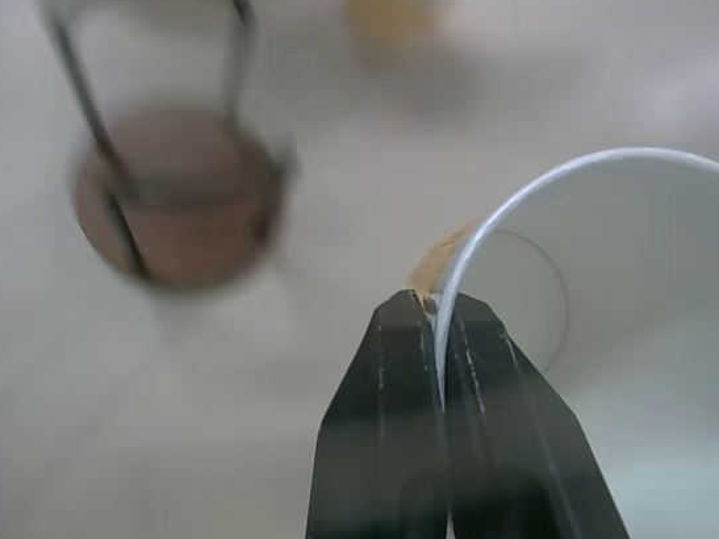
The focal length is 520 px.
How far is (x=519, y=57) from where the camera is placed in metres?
0.39

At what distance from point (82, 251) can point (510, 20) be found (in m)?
0.34

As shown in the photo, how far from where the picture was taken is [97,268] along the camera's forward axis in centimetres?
26.1

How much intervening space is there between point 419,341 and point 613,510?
0.098 ft

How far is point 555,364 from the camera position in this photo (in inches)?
5.68

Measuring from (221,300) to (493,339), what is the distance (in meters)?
0.23

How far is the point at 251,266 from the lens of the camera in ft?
0.94

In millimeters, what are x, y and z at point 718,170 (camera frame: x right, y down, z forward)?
(52, -14, 73)

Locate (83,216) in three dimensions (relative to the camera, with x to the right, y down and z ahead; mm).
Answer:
(-137, -26, 259)

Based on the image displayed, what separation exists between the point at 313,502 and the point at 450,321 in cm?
3.0

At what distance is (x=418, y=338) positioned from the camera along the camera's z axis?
0.07 m

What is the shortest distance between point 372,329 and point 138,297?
0.22 m

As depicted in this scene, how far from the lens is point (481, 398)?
0.06m

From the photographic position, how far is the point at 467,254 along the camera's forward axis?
78mm

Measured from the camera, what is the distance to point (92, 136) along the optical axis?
268 millimetres

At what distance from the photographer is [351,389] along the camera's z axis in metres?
0.07

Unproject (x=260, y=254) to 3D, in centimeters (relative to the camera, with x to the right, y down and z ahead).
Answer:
(-5.4, -0.8, 28.7)
